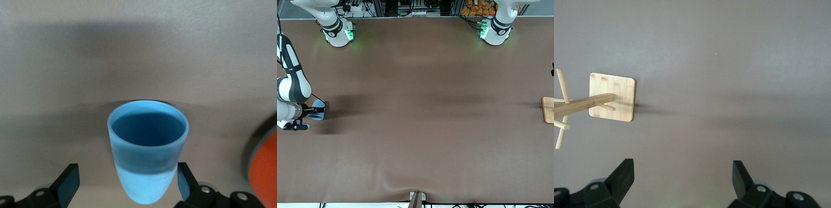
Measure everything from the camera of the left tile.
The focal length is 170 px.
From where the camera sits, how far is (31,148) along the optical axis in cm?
21.6

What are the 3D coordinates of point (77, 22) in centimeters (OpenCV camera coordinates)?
(-5.6, -7.4, 15.1)

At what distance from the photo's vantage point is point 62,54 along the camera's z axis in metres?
0.16

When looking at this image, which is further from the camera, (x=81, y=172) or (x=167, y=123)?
(x=81, y=172)

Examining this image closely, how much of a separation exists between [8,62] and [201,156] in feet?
0.80

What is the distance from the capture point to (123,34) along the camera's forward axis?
15.5 centimetres

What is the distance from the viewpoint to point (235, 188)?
0.788ft

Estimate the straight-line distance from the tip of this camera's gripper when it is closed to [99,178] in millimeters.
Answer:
98

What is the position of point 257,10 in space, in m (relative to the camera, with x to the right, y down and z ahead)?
(0.102, -0.082, 0.144)

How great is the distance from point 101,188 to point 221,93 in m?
0.21

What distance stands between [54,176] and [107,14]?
225mm

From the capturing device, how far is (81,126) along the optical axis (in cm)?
20.0

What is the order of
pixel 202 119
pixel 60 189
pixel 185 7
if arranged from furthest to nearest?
pixel 202 119, pixel 185 7, pixel 60 189

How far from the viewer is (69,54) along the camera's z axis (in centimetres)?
16.3

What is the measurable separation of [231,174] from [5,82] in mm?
299

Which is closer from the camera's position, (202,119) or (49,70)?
(49,70)

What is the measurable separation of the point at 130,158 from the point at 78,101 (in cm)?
8.7

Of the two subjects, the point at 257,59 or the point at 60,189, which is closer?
the point at 60,189

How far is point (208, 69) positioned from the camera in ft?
0.55

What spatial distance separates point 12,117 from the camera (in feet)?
0.65

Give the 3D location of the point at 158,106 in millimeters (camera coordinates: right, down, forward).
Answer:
(21, 2, 184)

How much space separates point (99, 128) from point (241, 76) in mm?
165

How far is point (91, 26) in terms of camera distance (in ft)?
0.50

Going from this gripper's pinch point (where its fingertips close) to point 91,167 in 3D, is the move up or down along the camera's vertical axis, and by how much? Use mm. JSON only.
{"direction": "down", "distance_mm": 27}

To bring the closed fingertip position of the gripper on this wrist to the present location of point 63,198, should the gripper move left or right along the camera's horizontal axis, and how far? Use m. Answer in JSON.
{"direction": "left", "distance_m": 0.044}

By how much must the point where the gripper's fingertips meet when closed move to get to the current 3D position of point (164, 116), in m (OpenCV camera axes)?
(0.038, -0.047, 0.024)

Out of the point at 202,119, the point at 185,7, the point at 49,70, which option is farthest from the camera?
the point at 202,119
